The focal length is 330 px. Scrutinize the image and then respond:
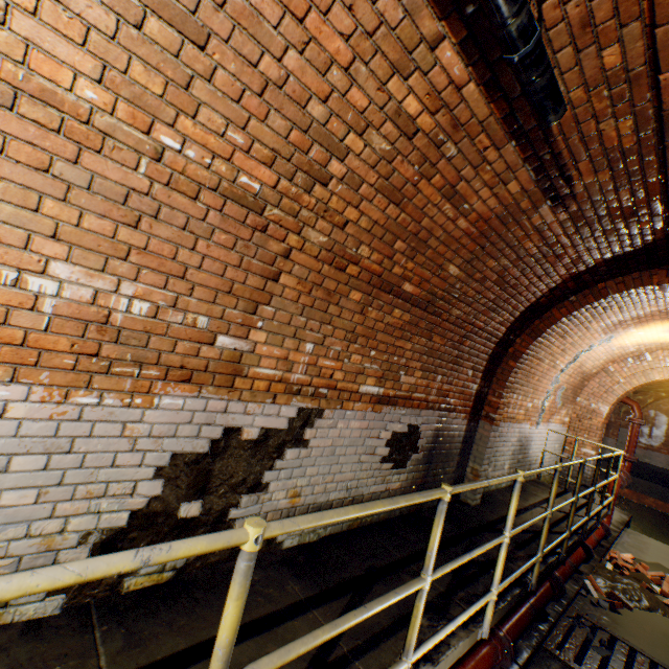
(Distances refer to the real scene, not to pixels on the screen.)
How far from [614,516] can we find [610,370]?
14.2 ft

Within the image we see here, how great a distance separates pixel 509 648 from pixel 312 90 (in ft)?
15.7

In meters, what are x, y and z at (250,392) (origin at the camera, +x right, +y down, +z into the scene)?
(-0.64, 0.44, 2.55)

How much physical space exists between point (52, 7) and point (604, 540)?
11223mm

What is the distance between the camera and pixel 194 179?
1.88 meters

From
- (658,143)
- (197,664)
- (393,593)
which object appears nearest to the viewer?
(393,593)

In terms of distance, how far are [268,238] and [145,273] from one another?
79 centimetres

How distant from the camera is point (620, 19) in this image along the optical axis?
1.71 meters

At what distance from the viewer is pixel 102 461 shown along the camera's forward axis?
6.48 feet

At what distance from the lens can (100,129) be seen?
5.17 feet

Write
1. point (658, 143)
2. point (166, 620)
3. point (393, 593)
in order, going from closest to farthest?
point (393, 593)
point (166, 620)
point (658, 143)

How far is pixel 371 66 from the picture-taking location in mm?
1824

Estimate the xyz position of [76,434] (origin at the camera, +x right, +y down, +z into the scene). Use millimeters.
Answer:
(-1440, 558, 1869)

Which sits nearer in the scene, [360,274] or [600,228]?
[360,274]

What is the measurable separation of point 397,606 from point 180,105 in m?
3.65

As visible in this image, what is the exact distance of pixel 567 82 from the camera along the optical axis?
2.03m

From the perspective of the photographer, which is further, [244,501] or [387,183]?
[244,501]

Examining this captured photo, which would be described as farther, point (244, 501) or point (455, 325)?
point (455, 325)

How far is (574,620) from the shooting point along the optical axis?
4.56 meters

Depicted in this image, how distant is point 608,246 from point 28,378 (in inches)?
206

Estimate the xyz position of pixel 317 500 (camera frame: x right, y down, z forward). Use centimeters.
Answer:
(-17, 159, 322)

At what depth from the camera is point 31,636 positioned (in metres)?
1.75

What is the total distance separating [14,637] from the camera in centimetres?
173
